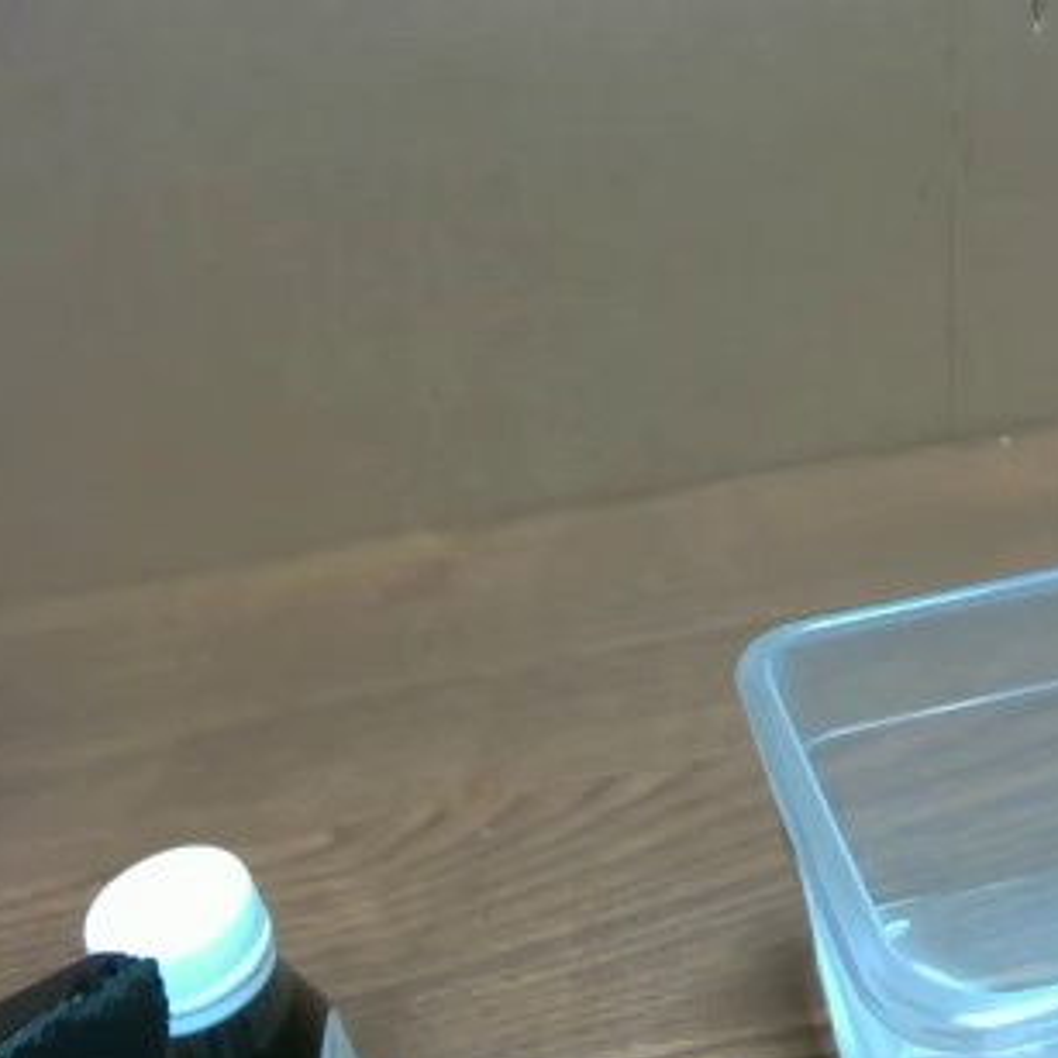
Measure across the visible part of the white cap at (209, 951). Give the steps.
Physical span: about 3.5 cm
Opposite edges: (127, 870), (254, 996)
Apparent span = sqrt((254 - 127)^2 + (996 - 870)^2) = 179 px
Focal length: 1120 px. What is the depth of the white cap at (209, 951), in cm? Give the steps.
Depth = focal length * physical span / apparent span = 1120 * 3.5 / 179 = 21.9 cm
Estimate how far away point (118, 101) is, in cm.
50.5
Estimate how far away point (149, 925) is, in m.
0.20
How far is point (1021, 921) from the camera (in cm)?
32.3
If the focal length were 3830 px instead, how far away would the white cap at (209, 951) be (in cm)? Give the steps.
Depth = focal length * physical span / apparent span = 3830 * 3.5 / 179 = 74.9 cm
